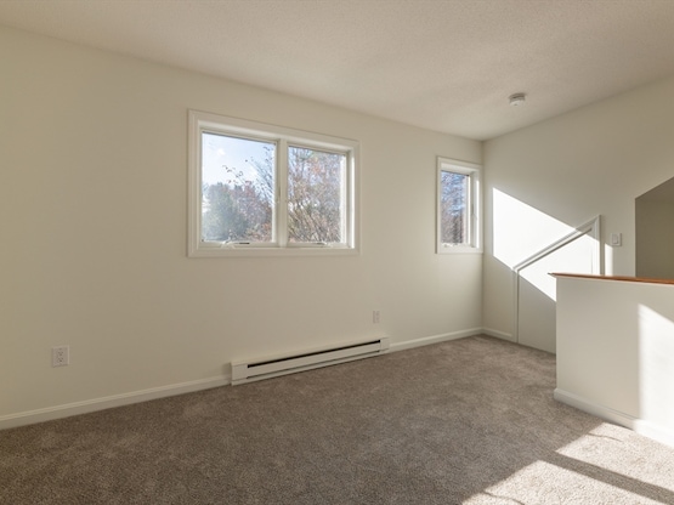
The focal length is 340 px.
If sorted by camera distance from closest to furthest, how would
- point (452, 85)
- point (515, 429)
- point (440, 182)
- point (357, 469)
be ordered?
1. point (357, 469)
2. point (515, 429)
3. point (452, 85)
4. point (440, 182)

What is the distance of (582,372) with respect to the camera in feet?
7.45

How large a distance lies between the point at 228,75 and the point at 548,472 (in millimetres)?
3339

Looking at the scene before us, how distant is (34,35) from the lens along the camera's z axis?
2210mm

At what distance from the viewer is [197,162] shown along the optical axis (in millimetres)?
2706

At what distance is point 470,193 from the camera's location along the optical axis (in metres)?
4.36

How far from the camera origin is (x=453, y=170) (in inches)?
166

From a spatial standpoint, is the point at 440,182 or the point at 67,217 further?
the point at 440,182

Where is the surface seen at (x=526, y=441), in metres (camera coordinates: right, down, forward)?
(1.09, 1.08, 1.90)

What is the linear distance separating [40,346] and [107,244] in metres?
0.75

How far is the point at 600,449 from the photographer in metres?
1.81

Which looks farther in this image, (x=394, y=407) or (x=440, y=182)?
(x=440, y=182)

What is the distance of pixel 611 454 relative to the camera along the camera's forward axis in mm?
1760

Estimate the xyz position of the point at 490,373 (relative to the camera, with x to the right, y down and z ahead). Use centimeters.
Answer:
(136, 107, 295)

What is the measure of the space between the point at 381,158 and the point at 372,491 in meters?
2.94

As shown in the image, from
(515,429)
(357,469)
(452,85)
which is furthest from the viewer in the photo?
(452,85)

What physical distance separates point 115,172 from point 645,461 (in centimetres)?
363

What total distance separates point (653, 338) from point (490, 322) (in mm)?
2310

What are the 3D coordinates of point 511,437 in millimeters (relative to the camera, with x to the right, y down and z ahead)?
(1025, 1084, 1944)

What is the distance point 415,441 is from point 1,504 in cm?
195

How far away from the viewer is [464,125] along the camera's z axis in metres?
3.76

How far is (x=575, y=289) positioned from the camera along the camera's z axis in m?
2.32

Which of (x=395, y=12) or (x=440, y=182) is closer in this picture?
(x=395, y=12)
